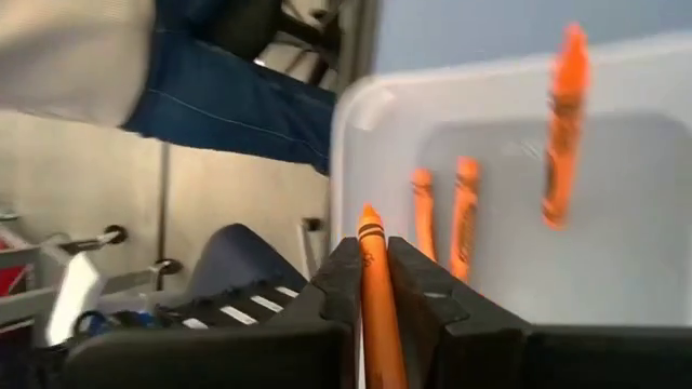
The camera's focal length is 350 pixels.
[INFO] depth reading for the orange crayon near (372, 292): 9 centimetres.
